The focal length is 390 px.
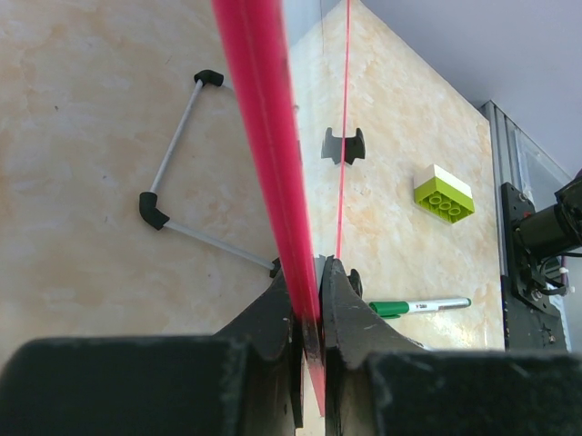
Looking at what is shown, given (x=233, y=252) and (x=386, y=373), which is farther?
(x=233, y=252)

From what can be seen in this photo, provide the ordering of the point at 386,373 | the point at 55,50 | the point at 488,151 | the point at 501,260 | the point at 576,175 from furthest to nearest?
1. the point at 576,175
2. the point at 488,151
3. the point at 501,260
4. the point at 55,50
5. the point at 386,373

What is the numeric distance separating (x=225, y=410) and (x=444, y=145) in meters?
0.558

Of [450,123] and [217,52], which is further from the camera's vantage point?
[450,123]

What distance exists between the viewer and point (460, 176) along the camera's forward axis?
1.718 feet

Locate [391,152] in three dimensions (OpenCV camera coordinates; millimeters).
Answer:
(118, -77, 454)

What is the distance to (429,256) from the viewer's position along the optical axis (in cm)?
40.8

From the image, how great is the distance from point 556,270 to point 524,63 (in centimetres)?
36.7

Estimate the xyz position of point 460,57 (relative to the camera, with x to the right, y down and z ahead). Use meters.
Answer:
(0.299, -0.283, 0.673)

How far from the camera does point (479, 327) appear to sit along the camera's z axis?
403 mm

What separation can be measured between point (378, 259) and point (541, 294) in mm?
281

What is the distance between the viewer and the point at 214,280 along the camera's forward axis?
26.5cm

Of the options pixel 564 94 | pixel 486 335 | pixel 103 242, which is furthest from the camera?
pixel 564 94

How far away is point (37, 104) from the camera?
0.825 ft

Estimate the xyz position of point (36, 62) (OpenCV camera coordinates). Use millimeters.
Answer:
(-166, -102, 263)

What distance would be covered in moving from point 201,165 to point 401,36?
524 millimetres

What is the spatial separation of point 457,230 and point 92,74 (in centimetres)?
40.1

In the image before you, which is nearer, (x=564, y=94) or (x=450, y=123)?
(x=450, y=123)

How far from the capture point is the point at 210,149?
1.020 feet

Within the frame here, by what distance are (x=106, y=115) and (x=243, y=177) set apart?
0.105 m

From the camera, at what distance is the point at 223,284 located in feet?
0.878

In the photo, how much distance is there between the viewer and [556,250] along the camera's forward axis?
482 mm

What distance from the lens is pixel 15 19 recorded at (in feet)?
0.879
